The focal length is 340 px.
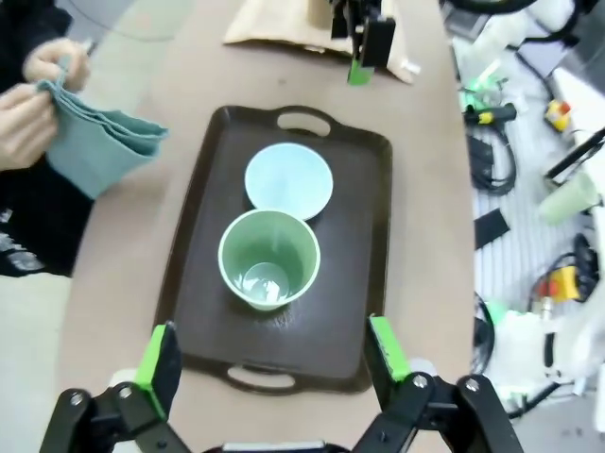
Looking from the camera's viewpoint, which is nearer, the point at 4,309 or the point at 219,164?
the point at 219,164

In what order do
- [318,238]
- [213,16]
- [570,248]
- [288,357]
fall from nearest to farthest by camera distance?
[288,357] < [318,238] < [213,16] < [570,248]

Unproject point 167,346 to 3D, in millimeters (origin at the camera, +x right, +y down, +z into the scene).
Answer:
(-48, 43, 118)

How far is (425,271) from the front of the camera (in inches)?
19.01

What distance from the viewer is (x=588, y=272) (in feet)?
2.05

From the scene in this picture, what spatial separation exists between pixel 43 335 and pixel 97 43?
69.32 inches

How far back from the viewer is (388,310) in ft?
1.50

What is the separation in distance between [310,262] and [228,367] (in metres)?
0.19

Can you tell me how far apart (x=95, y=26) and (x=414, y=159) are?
217.4 centimetres

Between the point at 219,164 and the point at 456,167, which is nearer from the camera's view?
the point at 219,164

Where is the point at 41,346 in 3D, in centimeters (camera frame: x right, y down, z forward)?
(-107.8, 48.1, 111.1)

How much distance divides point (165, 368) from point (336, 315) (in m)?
0.35

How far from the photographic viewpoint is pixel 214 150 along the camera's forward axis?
19.58 inches

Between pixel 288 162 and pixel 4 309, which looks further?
pixel 4 309

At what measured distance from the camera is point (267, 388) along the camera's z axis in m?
0.38

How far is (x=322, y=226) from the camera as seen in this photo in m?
0.48

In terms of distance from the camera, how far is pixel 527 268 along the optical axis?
0.67 meters

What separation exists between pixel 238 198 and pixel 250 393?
0.26 m

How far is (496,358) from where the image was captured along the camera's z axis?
539mm

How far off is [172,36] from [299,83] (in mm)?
1689

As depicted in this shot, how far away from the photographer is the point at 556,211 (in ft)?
2.20

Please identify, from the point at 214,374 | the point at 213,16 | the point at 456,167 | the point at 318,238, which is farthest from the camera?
the point at 213,16

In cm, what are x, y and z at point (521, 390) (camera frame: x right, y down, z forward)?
(42.3, 29.5, 49.7)
